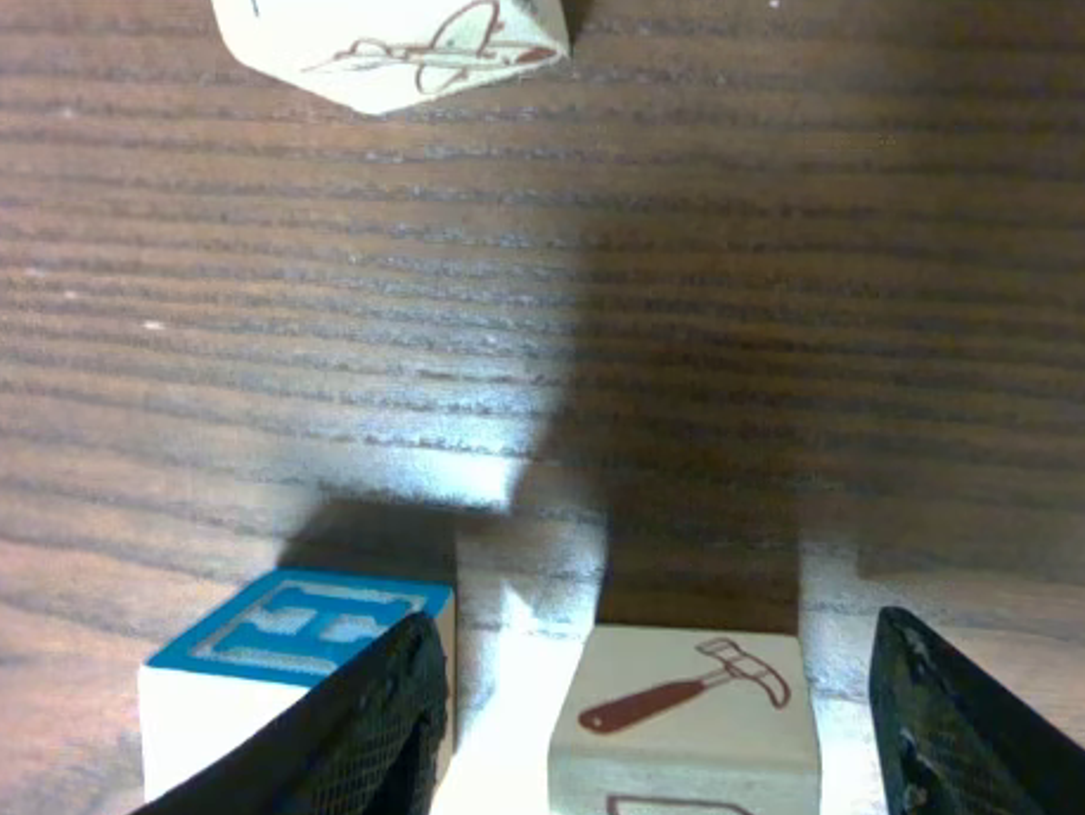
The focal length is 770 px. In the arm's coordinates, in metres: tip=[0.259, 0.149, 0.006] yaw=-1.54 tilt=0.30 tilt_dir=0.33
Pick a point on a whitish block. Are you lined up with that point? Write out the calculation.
Whitish block: at (685, 747)
Spot straight below the gripper: (642, 679)
Error right in the picture ≈ 0.006 m
Error up in the picture ≈ -0.002 m
Picture right, in the arm's axes = (cos(yaw), sin(yaw)) = (cos(-1.54), sin(-1.54)) = (0.031, -1.000)
Picture up, in the arm's axes = (-sin(yaw), cos(yaw)) = (1.000, 0.031)
Move = error right · picture right + error up · picture up = 0.006 · (0.031, -1.000) + (-0.002) · (1.000, 0.031) = (-0.002, -0.006) m
Target = tip + move = (0.259, 0.149) + (-0.002, -0.006) = (0.257, 0.143) m
Length of the move = √((-0.002)² + (-0.006)²) = 0.006 m
Lined up (within 0.02 m)? 0.006 < 0.02, so yes
